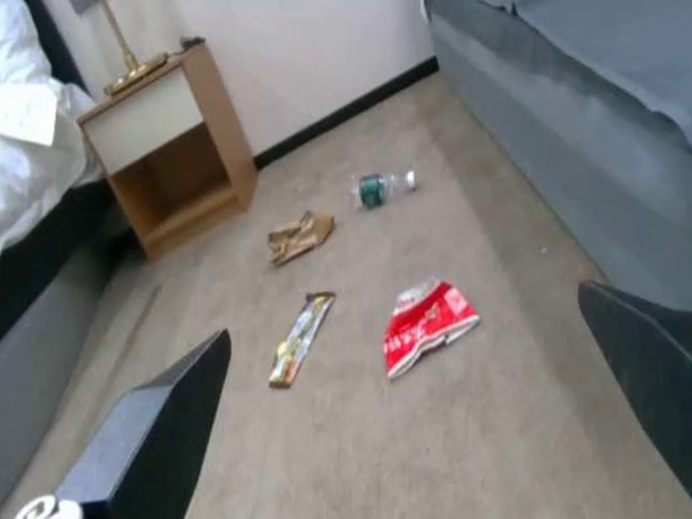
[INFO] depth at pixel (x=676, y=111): 32.6 centimetres
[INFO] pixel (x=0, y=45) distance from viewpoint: 147.0 centimetres
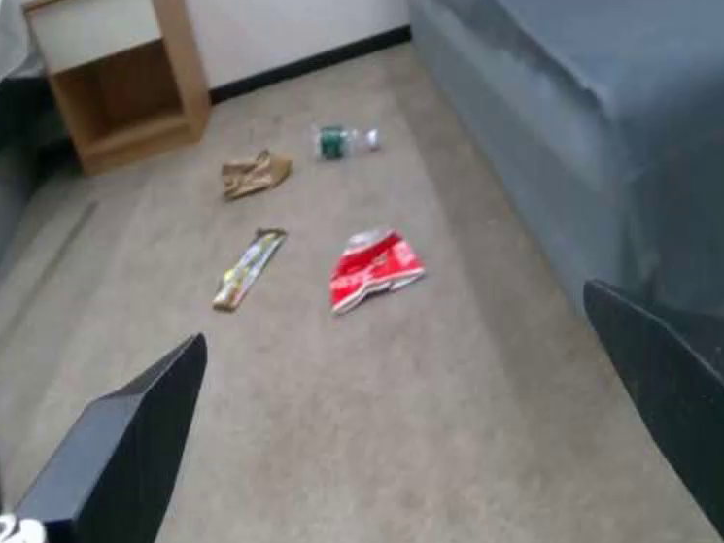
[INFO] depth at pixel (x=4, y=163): 141.1 centimetres
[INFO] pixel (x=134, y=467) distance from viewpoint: 8.8 centimetres
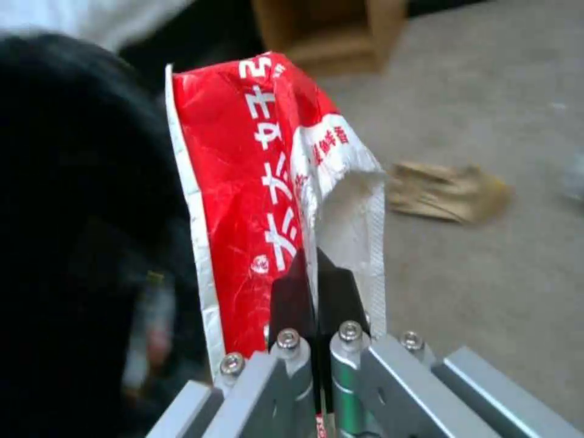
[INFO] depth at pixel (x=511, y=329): 36.0 centimetres
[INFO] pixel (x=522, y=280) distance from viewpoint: 39.0 centimetres
